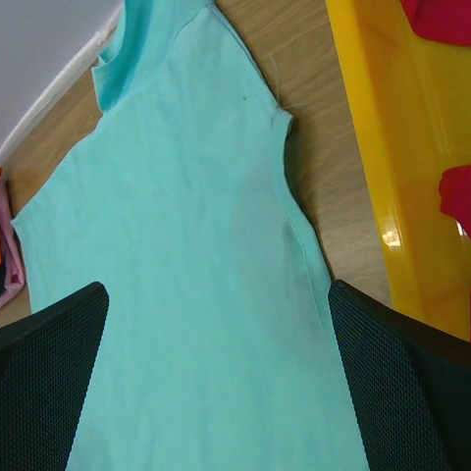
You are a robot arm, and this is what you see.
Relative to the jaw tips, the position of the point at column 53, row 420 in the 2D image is lower.
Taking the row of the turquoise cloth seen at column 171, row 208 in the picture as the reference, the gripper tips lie below it.
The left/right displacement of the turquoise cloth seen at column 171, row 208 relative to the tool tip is 49 mm left.
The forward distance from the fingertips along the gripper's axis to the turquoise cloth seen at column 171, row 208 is 172 mm.
